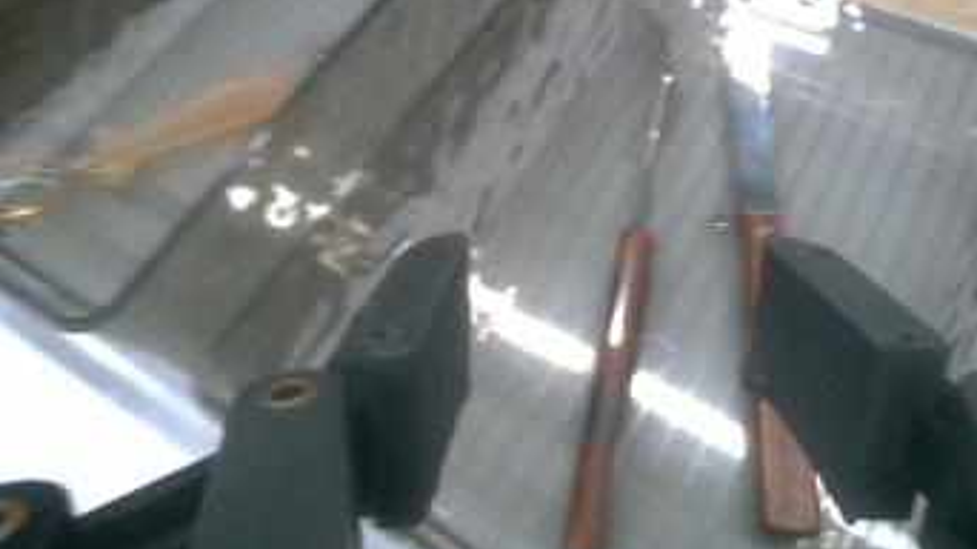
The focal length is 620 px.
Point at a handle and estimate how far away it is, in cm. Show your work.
Location: (235, 104)
Opposite edges: (99, 161), (284, 77)
Apparent span = sqrt((284 - 99)^2 + (161 - 77)^2) = 203 px
Actual span: about 7.7 cm
Depth = focal length * actual span / apparent span = 620 * 7.7 / 203 = 23.5 cm
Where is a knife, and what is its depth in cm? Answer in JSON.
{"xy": [787, 481], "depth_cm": 17.8}
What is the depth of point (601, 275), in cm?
21.4
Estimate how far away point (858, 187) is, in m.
0.223
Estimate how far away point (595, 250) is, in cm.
21.9
